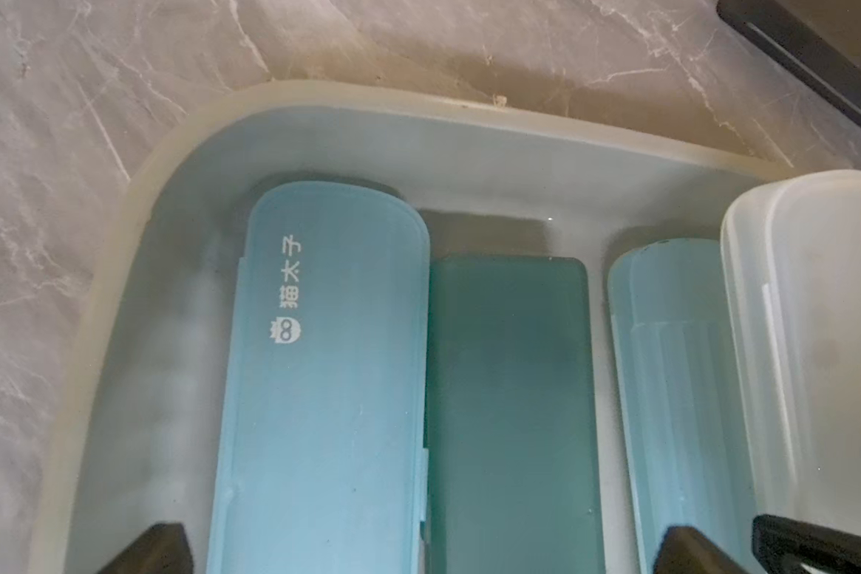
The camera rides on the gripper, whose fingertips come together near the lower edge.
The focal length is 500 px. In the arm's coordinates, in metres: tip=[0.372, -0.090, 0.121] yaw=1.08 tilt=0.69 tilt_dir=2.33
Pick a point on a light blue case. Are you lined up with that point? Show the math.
Light blue case: pixel (322, 418)
Where the gripper would land, going straight down: (349, 467)
Error right in the image ≈ -0.010 m
Error up in the image ≈ 0.017 m
Image right, in the arm's axes = (cos(yaw), sin(yaw)) = (cos(1.08), sin(1.08)) = (0.471, 0.882)
Image up, in the arm's axes = (-sin(yaw), cos(yaw)) = (-0.882, 0.471)
Move = error right × image right + error up × image up = -0.010 × (0.471, 0.882) + 0.017 × (-0.882, 0.471) = (-0.020, -0.001) m
Goal = tip + move = (0.372, -0.090) + (-0.020, -0.001) = (0.352, -0.091) m
Length of the move = √((-0.020)² + (-0.001)²) = 0.02002 m
Lined up (within 0.02 m)? 0.02002 ≥ 0.02, so no
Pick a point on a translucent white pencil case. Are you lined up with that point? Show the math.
Translucent white pencil case: pixel (814, 318)
Where the gripper would land, going straight down: (349, 467)
Error right in the image ≈ 0.158 m
Error up in the image ≈ 0.049 m
Image right, in the arm's axes = (cos(yaw), sin(yaw)) = (cos(1.08), sin(1.08)) = (0.471, 0.882)
Image up, in the arm's axes = (-sin(yaw), cos(yaw)) = (-0.882, 0.471)
Move = error right × image right + error up × image up = 0.158 × (0.471, 0.882) + 0.049 × (-0.882, 0.471) = (0.031, 0.162) m
Goal = tip + move = (0.372, -0.090) + (0.031, 0.162) = (0.403, 0.072) m
Length of the move = √(0.031² + 0.162²) = 0.165 m
Lined up (within 0.02 m)? 0.165 ≥ 0.02, so no
